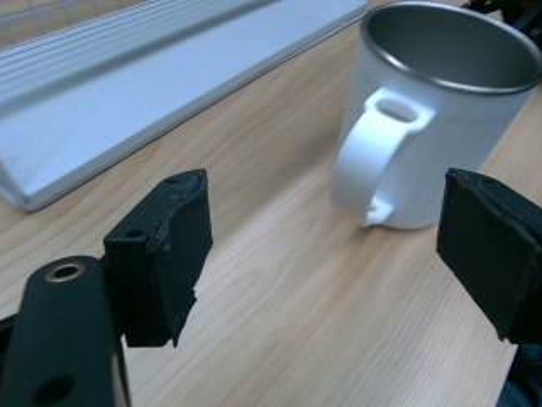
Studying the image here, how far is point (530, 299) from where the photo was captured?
0.227 ft

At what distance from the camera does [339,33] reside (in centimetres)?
38.4

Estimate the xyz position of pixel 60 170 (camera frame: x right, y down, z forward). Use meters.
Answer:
(-0.121, -0.019, 0.220)

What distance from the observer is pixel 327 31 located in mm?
369

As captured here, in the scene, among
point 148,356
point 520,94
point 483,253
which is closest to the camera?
point 483,253

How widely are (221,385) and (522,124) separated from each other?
31.1cm

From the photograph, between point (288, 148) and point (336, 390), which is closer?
point (336, 390)

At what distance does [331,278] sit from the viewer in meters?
0.197

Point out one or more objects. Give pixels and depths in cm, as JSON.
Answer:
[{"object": "mug", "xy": [429, 119], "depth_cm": 15.0}]

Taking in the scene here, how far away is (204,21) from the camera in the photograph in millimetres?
348

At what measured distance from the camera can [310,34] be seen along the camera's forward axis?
346 mm

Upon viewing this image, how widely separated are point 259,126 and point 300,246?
10.9cm

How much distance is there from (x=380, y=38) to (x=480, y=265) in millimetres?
150

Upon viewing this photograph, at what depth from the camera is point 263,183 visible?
23.9 centimetres

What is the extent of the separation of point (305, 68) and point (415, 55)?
143mm

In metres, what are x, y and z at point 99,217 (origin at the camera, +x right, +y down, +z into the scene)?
(-0.097, 0.008, 0.216)

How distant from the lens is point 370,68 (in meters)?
0.167

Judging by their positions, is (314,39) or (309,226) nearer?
(309,226)
